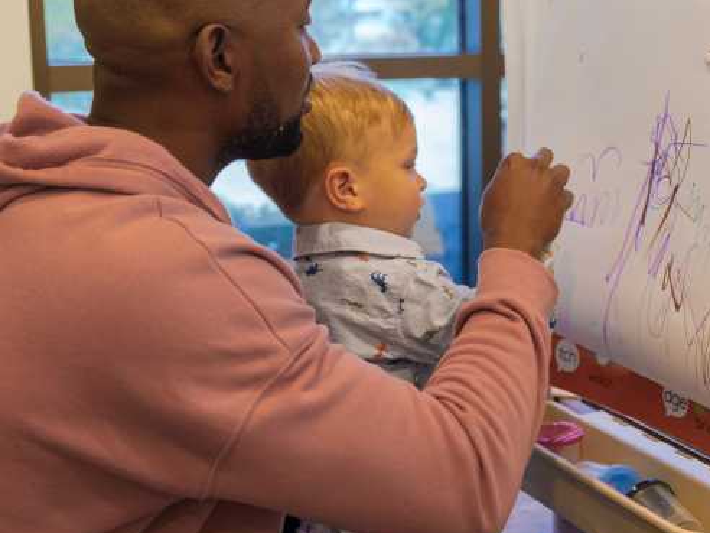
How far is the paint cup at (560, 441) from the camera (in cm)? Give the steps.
Edge pixels: (540, 431), (581, 444)
Physical span ≈ 5.2 cm
Apparent span = √((581 - 540)² + (444 - 431)²) = 43 px
Focal length ≈ 1010 px
Distance from the camera = focal length × physical span / apparent span = 1010 × 5.2 / 43 = 122.1 cm
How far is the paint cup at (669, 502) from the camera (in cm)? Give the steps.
Edge pixels: (634, 486), (701, 529)
Physical span ≈ 8.5 cm
Apparent span = √((701 - 634)² + (529 - 486)²) = 80 px
Distance from the camera = focal length × physical span / apparent span = 1010 × 8.5 / 80 = 107.3 cm
